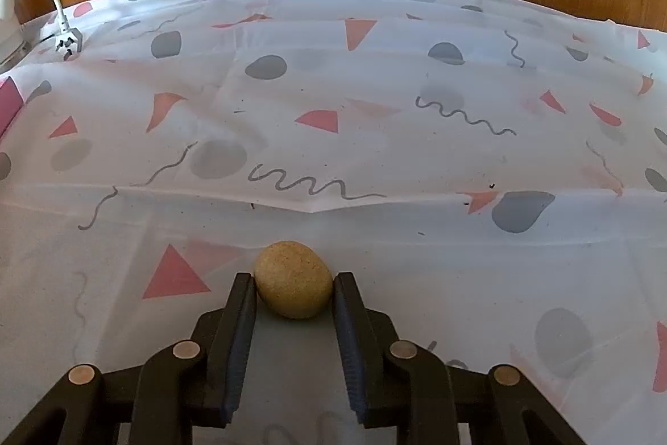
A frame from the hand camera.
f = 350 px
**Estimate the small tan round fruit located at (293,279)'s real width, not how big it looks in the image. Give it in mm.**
approx. 29 mm

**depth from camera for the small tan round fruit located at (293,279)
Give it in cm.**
approx. 11.1 cm

